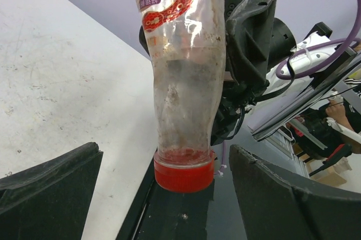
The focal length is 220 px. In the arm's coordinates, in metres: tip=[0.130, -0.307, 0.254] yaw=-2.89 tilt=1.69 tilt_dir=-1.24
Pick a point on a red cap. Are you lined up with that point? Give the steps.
Red cap: at (183, 175)
Spot straight below the gripper: (163, 147)
Error right in the image ≈ 0.006 m
Error up in the image ≈ -0.027 m
Image right, in the arm's axes = (cos(yaw), sin(yaw)) = (cos(-2.89), sin(-2.89)) = (-0.969, -0.249)
Image up, in the arm's axes = (-sin(yaw), cos(yaw)) = (0.249, -0.969)
Move = error right × image right + error up × image up = 0.006 × (-0.969, -0.249) + (-0.027) × (0.249, -0.969) = (-0.013, 0.025) m
New position = tip + move = (0.130, -0.307) + (-0.013, 0.025) = (0.117, -0.282) m
Distance to move = √((-0.013)² + 0.025²) = 0.028 m
Lined up (within 0.02 m)? 0.028 ≥ 0.02, so no
